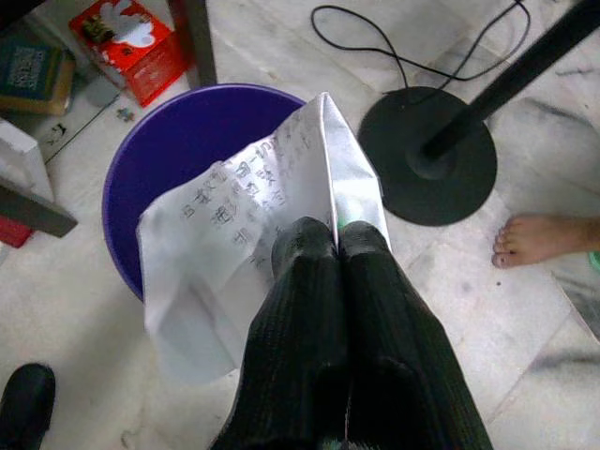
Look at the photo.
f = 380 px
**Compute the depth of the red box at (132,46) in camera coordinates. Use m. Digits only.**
0.630

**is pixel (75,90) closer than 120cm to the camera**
yep

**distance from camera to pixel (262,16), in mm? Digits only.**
803

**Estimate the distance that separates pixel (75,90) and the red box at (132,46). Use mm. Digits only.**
166

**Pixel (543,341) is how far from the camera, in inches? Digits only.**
29.8

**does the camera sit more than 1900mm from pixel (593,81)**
nope

